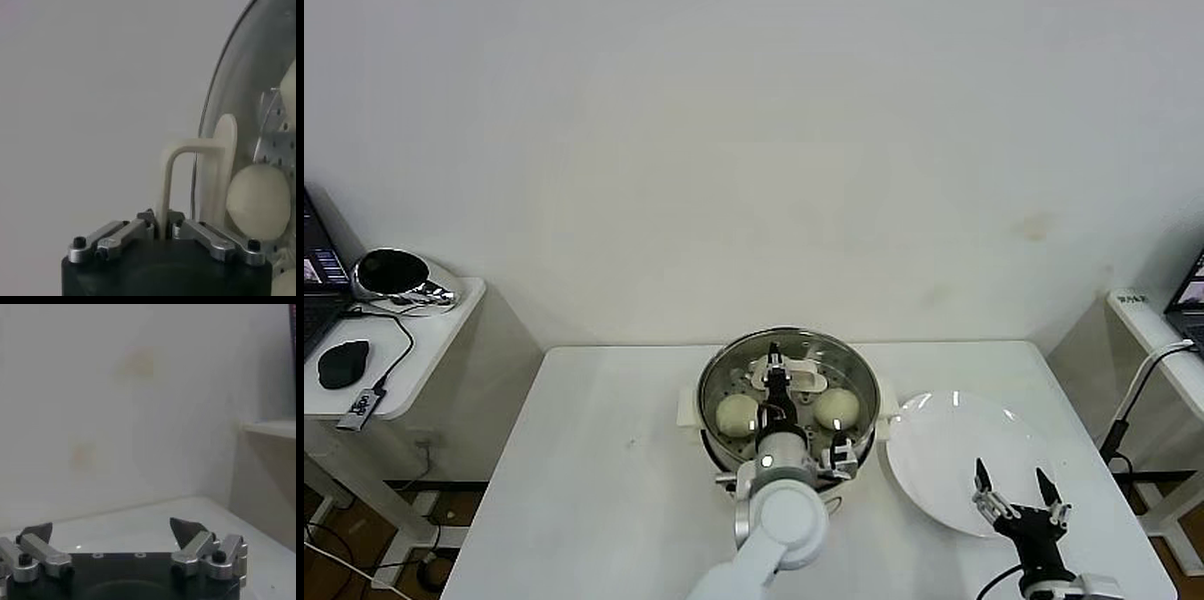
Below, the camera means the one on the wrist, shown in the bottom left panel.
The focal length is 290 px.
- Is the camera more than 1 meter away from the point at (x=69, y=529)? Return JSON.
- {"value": false}
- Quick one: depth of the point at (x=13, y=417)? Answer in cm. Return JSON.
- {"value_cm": 58.0}
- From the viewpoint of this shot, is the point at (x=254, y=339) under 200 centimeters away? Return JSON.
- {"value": true}
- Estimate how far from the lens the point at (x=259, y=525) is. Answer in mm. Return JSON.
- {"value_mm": 834}
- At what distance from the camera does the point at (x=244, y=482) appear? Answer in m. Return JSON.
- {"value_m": 0.794}
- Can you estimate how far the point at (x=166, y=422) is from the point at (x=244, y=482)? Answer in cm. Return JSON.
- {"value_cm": 26.6}
